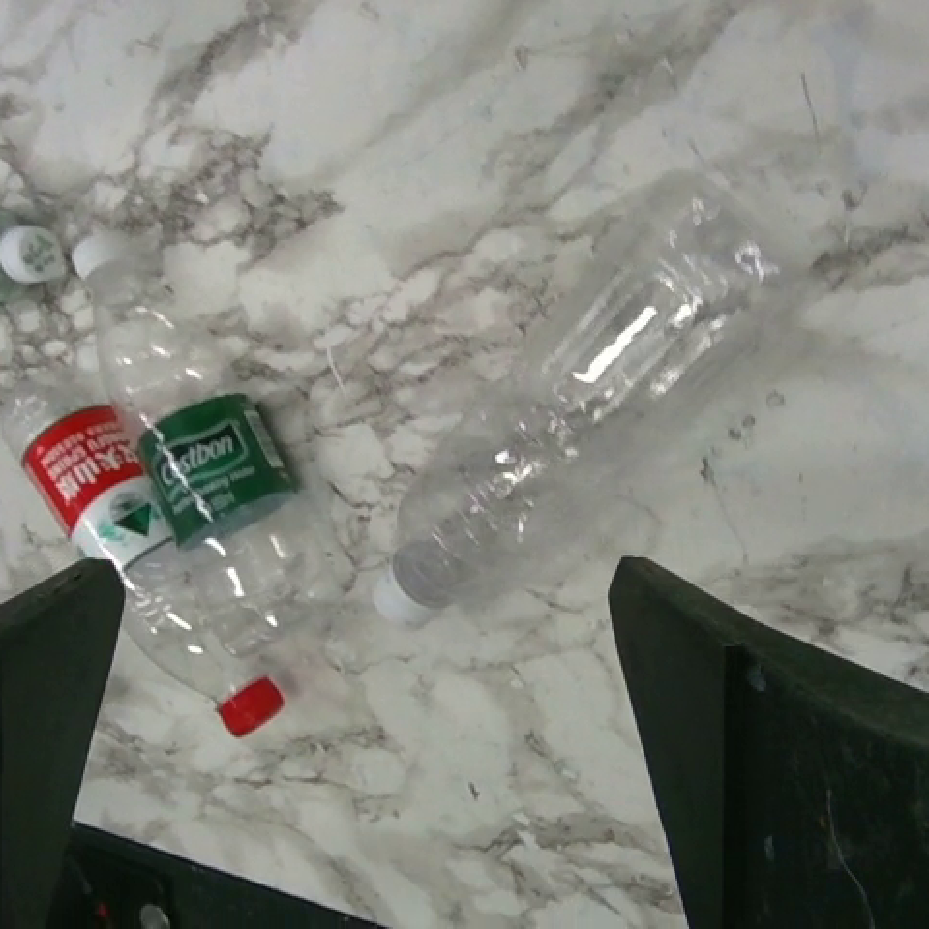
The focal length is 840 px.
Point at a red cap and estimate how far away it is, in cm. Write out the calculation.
Pixel: (252, 705)
Endpoints: (224, 724), (278, 689)
Size in the image = √((278 − 224)² + (724 − 689)²) = 64 px
Real size ≈ 3.2 cm
Distance = focal length × real size / size in the image = 840 × 3.2 / 64 = 42.0 cm
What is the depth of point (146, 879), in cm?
56.2
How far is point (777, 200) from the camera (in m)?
0.29
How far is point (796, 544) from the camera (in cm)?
30.7
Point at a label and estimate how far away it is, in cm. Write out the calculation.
Pixel: (213, 463)
Endpoints: (186, 408), (242, 525)
Size in the image = √((242 − 186)² + (525 − 408)²) = 130 px
Real size ≈ 6.2 cm
Distance = focal length × real size / size in the image = 840 × 6.2 / 130 = 40.1 cm
